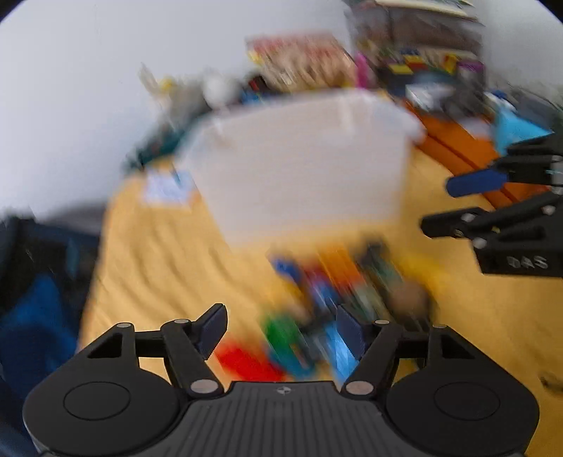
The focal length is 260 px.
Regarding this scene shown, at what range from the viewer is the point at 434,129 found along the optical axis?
0.403m

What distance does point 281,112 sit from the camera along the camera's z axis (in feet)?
1.253

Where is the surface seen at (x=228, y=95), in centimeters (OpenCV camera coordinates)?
(-13.2, -40.0, 57.8)

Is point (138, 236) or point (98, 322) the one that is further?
point (138, 236)

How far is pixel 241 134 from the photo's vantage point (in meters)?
0.404

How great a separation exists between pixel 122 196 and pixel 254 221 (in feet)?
1.151

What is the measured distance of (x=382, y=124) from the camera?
0.245 m

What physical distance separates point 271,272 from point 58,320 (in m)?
0.467

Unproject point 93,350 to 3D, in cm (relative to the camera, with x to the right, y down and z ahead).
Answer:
(-6.5, 3.5, 7.0)

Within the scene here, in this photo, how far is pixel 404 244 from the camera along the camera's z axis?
309mm

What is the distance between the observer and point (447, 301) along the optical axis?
0.797ft

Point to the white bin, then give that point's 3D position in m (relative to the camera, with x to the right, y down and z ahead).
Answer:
(303, 169), at (0.026, -0.093, 0.286)

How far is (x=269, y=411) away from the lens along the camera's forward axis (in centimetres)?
5.3

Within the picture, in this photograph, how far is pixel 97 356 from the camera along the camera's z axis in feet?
0.233

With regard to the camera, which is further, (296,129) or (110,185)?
(110,185)

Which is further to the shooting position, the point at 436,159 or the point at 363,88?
the point at 363,88

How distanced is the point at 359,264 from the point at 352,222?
92mm

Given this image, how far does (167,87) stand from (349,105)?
0.423 meters
